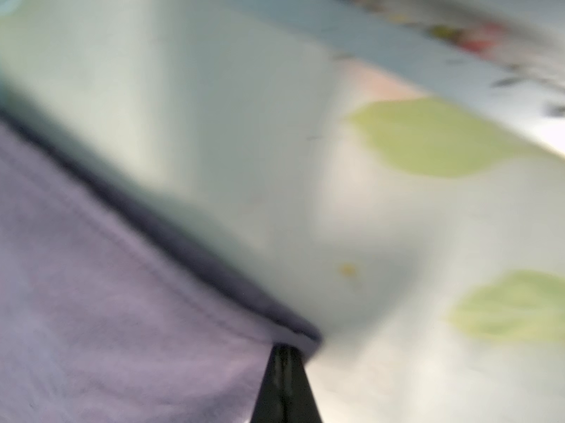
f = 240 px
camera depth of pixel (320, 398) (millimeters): 100
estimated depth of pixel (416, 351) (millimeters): 81
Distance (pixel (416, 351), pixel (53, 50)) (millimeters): 186
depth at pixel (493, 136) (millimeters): 63
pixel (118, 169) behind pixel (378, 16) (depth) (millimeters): 25
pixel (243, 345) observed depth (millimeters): 101
